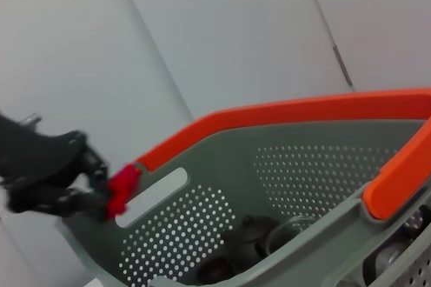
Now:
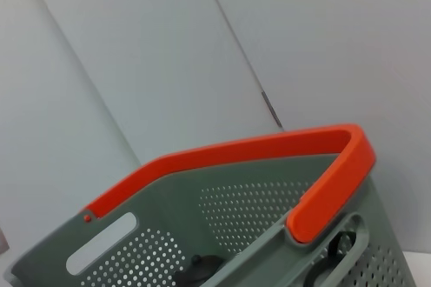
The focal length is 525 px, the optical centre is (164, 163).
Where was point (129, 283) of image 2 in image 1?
[176, 238]
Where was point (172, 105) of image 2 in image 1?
[231, 57]
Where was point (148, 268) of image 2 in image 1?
[196, 225]
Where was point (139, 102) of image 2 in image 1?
[195, 51]
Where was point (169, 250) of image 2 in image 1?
[219, 207]
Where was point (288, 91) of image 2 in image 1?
[364, 47]
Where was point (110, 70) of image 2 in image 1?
[167, 15]
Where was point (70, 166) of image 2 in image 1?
[121, 115]
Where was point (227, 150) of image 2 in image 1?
[290, 108]
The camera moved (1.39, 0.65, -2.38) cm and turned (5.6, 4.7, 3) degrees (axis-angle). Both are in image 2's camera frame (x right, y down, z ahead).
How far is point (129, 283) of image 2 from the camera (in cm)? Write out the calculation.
Match in image 1: (176, 238)
Lens distortion: small
Corrected for the turn = (176, 238) rotated by (-5.6, -4.7, -3) degrees = (138, 292)
Shift in x = 138 − 129 = 9 px, too small to triangulate
Depth by eye ≈ 65.2 cm
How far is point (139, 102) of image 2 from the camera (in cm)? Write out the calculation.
Match in image 1: (195, 51)
Lens distortion: small
Corrected for the turn = (195, 51) rotated by (-5.6, -4.7, -3) degrees = (147, 103)
Shift in x = 147 − 139 = 8 px, too small to triangulate
Depth by eye ≈ 80.5 cm
